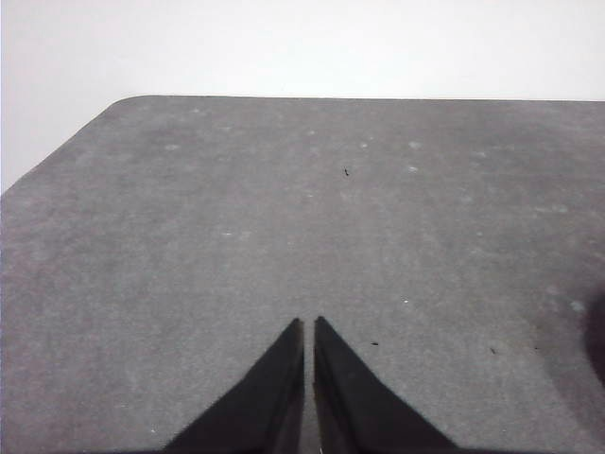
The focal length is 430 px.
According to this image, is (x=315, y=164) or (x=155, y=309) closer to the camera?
(x=155, y=309)

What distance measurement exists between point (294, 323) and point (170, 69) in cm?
64.8

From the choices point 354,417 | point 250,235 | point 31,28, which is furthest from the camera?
point 31,28

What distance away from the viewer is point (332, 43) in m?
0.658

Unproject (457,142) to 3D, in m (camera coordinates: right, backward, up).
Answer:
(0.190, -0.556, 0.110)

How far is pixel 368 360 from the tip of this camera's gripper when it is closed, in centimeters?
15.0

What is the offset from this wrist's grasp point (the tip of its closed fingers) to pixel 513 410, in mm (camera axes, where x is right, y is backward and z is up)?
(109, -109, -69)

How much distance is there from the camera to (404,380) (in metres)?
0.248

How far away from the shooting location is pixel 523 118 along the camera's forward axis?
0.634m

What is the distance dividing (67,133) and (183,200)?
42.0cm

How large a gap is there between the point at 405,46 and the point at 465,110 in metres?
0.135

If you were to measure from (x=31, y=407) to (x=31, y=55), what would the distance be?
60.5cm

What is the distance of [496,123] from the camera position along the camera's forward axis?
2.023ft

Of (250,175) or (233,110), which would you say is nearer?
(250,175)

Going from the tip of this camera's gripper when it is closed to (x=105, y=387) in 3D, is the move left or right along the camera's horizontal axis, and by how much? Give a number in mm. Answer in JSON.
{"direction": "left", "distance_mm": 116}

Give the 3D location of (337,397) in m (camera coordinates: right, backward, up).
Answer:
(0.005, -0.081, -0.032)

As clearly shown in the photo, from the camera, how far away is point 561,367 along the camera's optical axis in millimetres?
257

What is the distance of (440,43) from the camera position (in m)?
0.663

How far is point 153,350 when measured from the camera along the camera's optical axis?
0.870 ft

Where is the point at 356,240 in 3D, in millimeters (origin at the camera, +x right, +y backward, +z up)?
(40, -367, -11)

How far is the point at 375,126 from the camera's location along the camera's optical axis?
602 mm

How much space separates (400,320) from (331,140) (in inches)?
12.63

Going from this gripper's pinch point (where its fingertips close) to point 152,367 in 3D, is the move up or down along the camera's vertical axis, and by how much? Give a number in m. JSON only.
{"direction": "down", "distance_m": 0.053}

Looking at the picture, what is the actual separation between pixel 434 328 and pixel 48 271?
28.4 centimetres

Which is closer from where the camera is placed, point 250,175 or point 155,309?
point 155,309

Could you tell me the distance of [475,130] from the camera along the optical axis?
590mm

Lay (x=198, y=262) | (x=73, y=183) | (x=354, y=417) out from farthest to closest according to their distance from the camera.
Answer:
(x=73, y=183), (x=198, y=262), (x=354, y=417)
